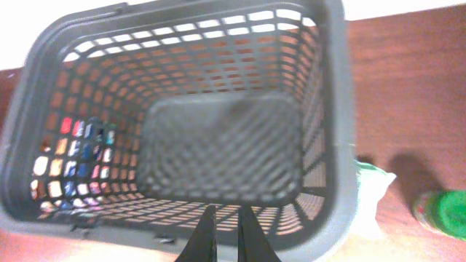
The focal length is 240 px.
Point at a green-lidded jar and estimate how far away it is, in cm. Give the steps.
Pixel: (439, 207)
Opposite edges: (439, 191), (439, 233)
Size in pixels = 233 - 191 = 42 px
True size ~ 5.9 cm
Depth = focal length * true size / size in pixels = 240 * 5.9 / 42 = 33.7 cm
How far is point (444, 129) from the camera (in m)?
0.420
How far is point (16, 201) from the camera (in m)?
0.312
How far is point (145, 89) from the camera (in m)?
0.537
